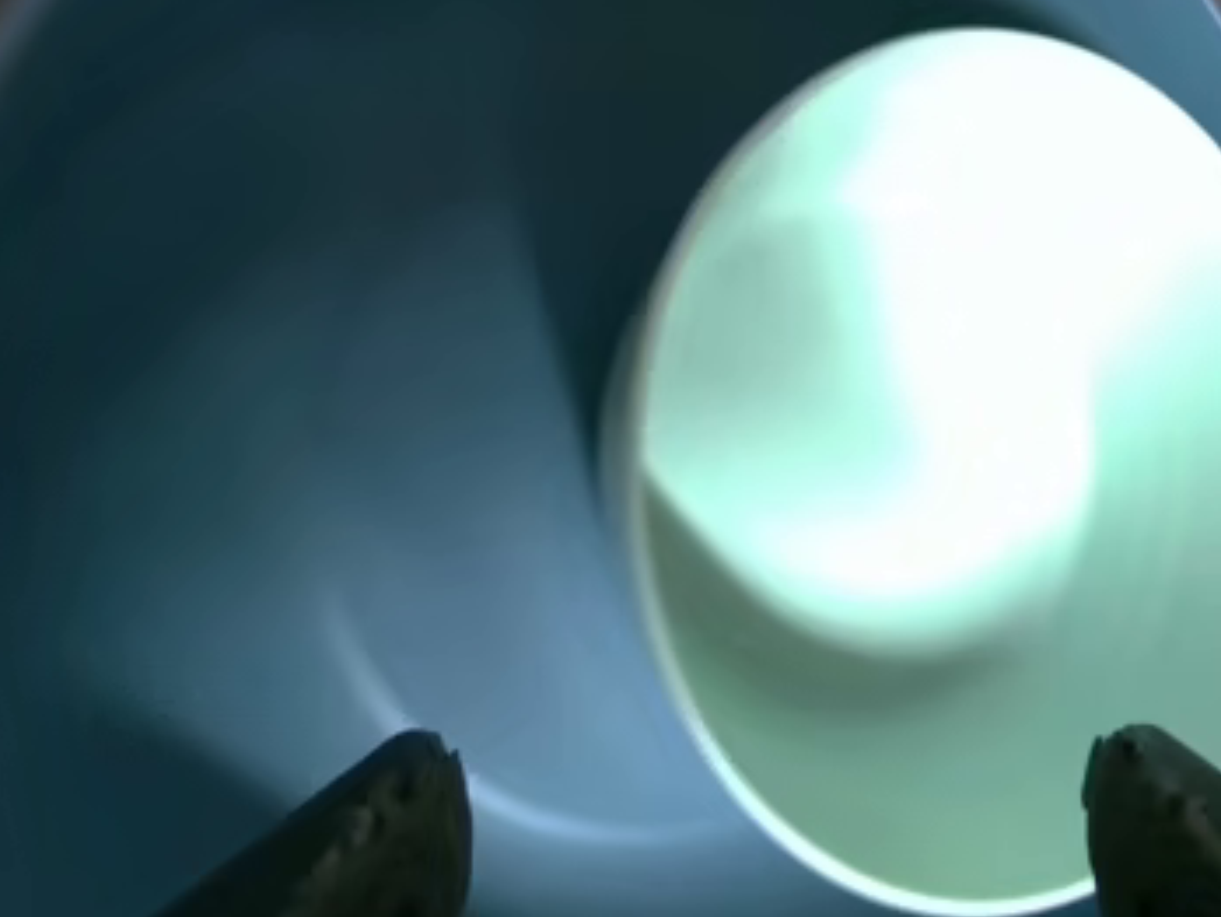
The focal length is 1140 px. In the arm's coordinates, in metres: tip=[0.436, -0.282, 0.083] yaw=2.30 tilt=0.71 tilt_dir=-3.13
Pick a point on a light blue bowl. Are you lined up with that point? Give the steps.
Light blue bowl: pixel (376, 71)
Spot straight below the gripper: (488, 643)
Gap right in the image ≈ -0.021 m
Gap up in the image ≈ 0.077 m
Image right, in the arm's axes = (cos(yaw), sin(yaw)) = (cos(2.30), sin(2.30)) = (-0.666, 0.746)
Image up, in the arm's axes = (-sin(yaw), cos(yaw)) = (-0.746, -0.666)
Move = gap right × image right + gap up × image up = -0.021 × (-0.666, 0.746) + 0.077 × (-0.746, -0.666) = (-0.043, -0.067) m
Goal = tip + move = (0.436, -0.282) + (-0.043, -0.067) = (0.393, -0.349) m
Length of the move = √((-0.043)² + (-0.067)²) = 0.080 m
Lined up (within 0.02 m)? 0.080 ≥ 0.02, so no
